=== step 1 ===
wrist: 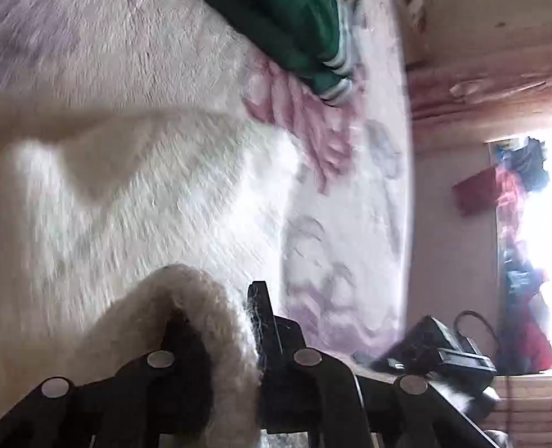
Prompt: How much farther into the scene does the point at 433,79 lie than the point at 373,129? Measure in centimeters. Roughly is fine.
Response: 98 cm

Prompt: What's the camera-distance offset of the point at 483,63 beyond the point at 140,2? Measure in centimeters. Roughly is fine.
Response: 125 cm

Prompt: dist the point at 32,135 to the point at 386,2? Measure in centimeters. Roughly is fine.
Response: 131 cm

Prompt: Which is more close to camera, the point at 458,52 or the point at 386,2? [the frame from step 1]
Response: the point at 386,2

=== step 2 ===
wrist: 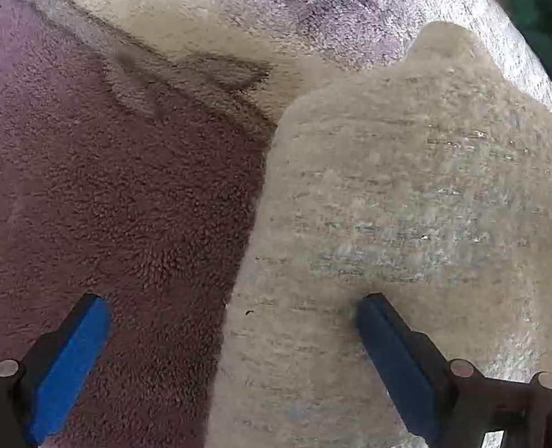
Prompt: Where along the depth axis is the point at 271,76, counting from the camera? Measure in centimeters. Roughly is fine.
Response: 19 cm

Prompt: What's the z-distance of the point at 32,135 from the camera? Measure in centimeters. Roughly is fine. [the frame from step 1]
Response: 21 cm

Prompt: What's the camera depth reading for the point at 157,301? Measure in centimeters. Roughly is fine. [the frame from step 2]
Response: 16 cm

